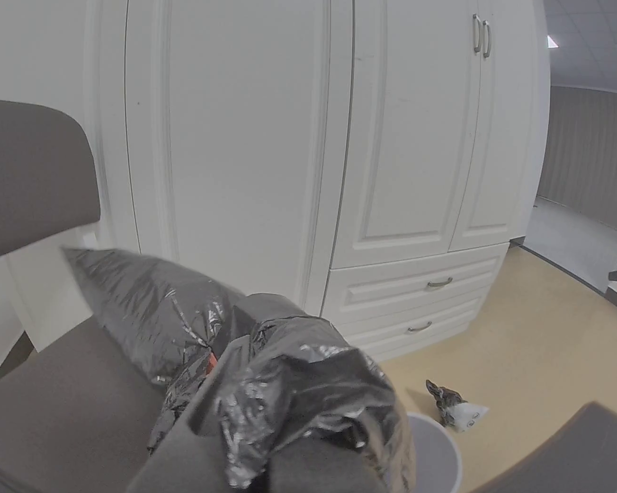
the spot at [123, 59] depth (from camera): 243 mm
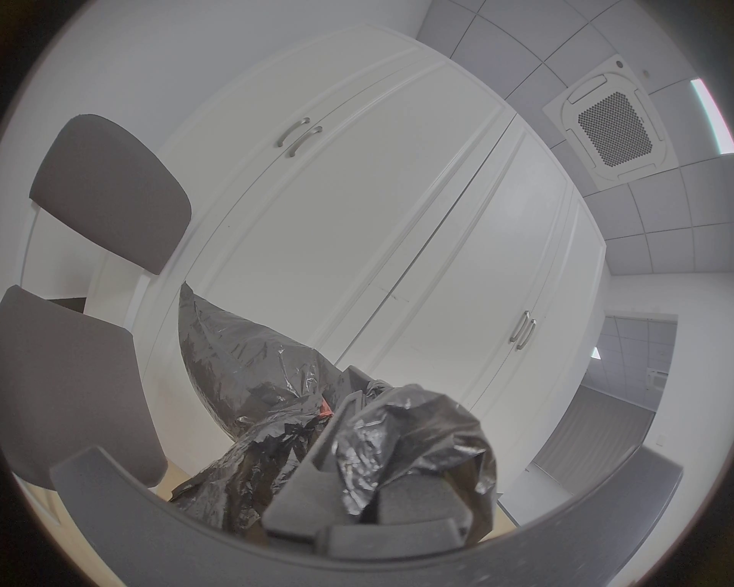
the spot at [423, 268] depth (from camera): 435 mm
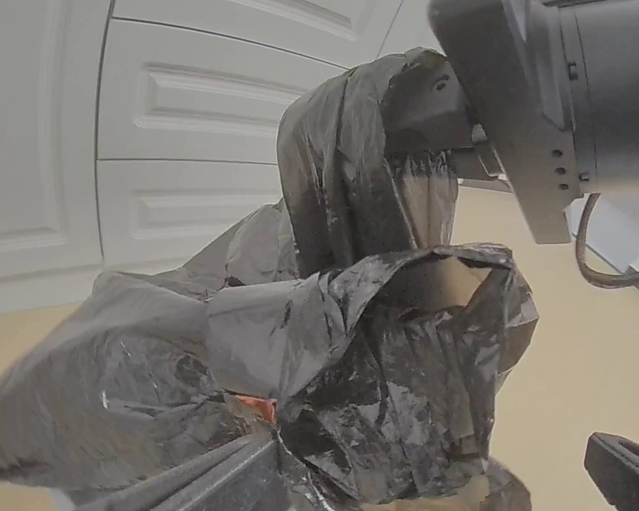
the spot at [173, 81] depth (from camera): 433 mm
